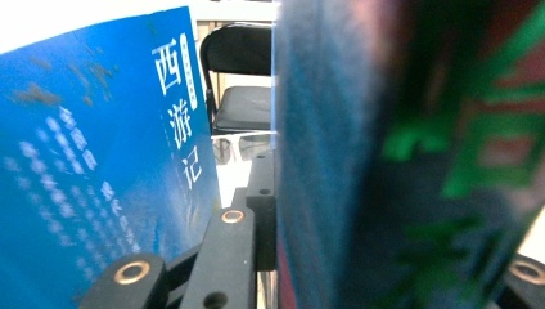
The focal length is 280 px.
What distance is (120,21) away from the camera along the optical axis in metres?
0.105

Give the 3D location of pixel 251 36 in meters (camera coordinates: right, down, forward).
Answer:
(-0.064, -0.350, 0.828)

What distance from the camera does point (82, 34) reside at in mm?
85

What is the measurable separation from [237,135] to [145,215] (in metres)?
0.118

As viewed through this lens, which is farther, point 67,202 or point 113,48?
point 113,48

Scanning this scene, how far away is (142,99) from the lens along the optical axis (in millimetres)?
120

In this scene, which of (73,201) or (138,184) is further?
(138,184)

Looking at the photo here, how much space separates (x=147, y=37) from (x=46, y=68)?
64 mm

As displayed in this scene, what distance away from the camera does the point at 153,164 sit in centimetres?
12.8

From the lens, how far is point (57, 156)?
6.8cm

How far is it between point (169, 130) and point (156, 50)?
4.0 cm

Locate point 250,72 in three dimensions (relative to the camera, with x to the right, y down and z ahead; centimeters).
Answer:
(-7.6, -27.2, 92.8)

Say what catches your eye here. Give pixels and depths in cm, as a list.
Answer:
- blue book (95, 168): 8.4 cm

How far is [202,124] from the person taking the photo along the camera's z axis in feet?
0.641

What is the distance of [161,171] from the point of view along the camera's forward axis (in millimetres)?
136

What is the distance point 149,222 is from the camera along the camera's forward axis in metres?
0.118

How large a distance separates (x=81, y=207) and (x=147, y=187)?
0.146ft

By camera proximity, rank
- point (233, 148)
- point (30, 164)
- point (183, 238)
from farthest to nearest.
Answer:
point (233, 148), point (183, 238), point (30, 164)
